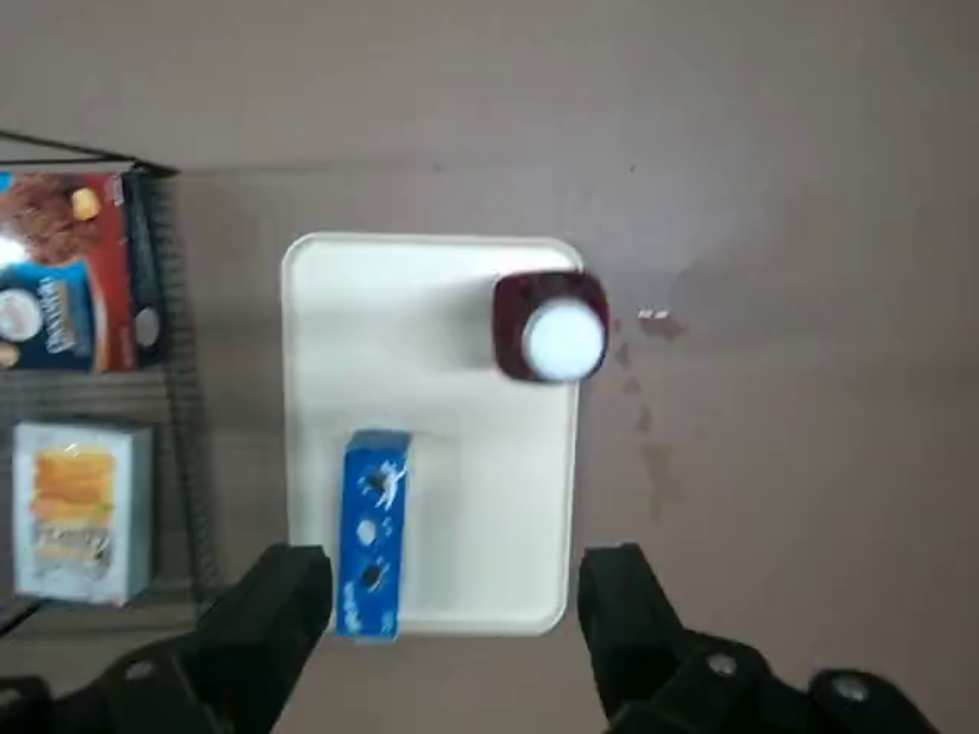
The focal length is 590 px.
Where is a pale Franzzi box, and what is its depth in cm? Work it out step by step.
Pixel: (83, 474)
Edge pixels: (80, 599), (83, 422)
Size in pixels = sqrt((83 - 80)^2 + (599 - 422)^2) = 177 px
Real size ≈ 16.1 cm
Distance = focal length * real size / size in pixels = 590 * 16.1 / 177 = 53.7 cm
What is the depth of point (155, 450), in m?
0.552
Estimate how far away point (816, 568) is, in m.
0.590
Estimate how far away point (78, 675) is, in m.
0.591
